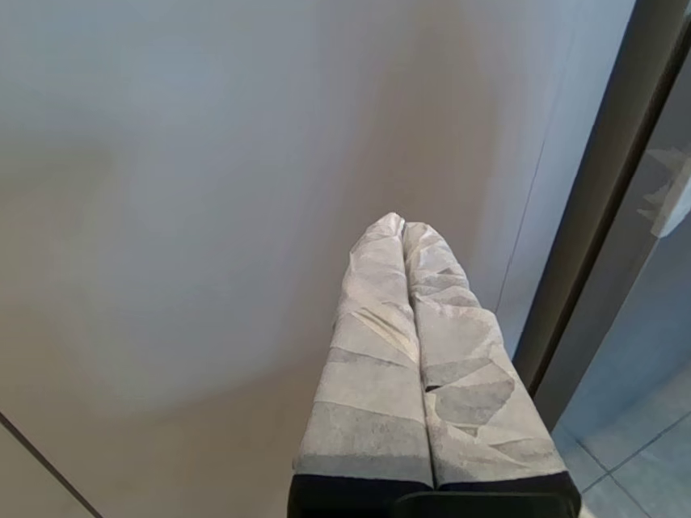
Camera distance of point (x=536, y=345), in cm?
~79 centimetres
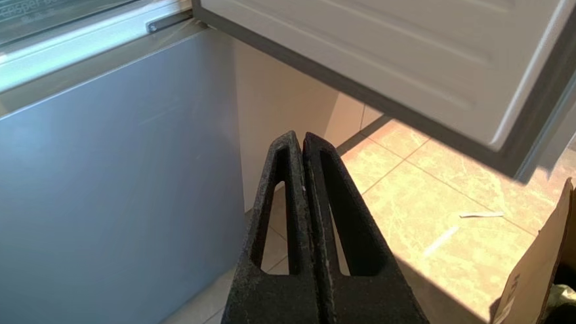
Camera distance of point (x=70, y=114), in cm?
~65 centimetres
